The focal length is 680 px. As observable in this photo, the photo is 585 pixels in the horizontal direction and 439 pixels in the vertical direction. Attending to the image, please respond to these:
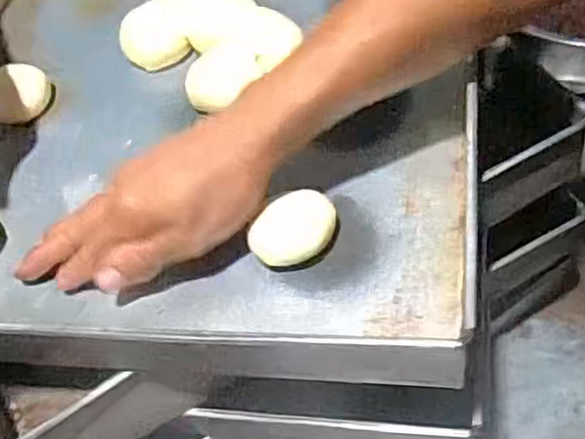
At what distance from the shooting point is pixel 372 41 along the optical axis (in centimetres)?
36.8

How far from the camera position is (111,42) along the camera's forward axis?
58.9 centimetres

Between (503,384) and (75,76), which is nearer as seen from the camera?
(75,76)

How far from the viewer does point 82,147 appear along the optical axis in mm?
536

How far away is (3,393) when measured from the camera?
0.47 meters

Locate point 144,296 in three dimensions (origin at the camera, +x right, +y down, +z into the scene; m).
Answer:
(-0.091, 0.048, 0.433)

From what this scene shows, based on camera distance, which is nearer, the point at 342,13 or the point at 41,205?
the point at 342,13

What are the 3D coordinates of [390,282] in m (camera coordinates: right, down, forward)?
(0.059, 0.038, 0.402)

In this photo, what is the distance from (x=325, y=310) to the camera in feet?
1.34

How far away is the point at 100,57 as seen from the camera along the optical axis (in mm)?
586

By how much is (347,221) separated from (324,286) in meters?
0.05

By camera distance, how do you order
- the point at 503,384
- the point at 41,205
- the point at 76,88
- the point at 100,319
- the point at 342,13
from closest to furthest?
the point at 342,13
the point at 100,319
the point at 41,205
the point at 76,88
the point at 503,384

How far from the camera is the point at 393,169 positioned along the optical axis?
45.0 centimetres

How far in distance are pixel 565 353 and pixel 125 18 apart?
51.7 cm

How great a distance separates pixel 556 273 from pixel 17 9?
613 millimetres

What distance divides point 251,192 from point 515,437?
390mm

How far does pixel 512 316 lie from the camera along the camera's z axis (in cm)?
68.9

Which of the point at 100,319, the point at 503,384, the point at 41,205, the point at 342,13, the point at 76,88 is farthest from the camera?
the point at 503,384

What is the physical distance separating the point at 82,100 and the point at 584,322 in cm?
52.2

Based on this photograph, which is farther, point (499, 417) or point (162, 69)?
point (499, 417)

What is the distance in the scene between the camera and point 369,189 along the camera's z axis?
44.7cm

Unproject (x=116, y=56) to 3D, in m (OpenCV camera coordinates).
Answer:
(-0.146, -0.137, 0.580)

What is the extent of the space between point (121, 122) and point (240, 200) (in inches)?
7.76
